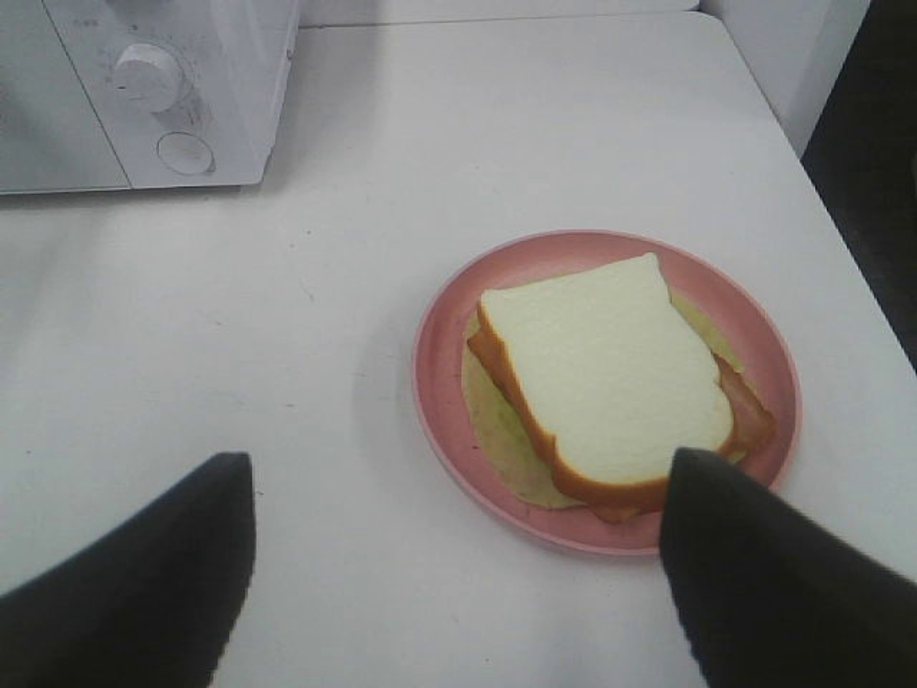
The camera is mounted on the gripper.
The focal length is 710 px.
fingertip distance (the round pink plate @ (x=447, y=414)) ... 28.0 centimetres
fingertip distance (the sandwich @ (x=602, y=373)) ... 25.5 centimetres
